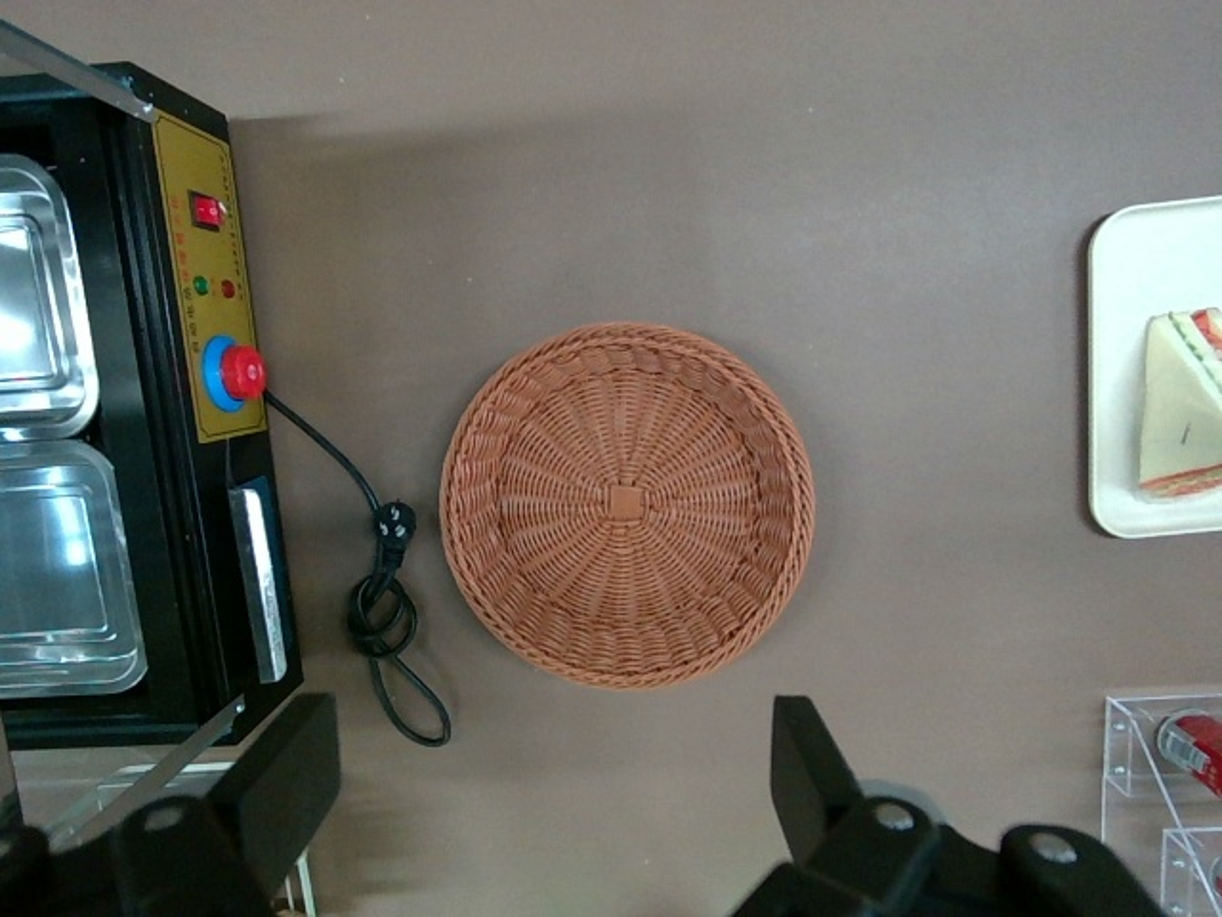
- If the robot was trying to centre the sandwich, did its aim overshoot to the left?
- Yes.
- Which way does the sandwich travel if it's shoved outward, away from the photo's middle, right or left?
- Right.
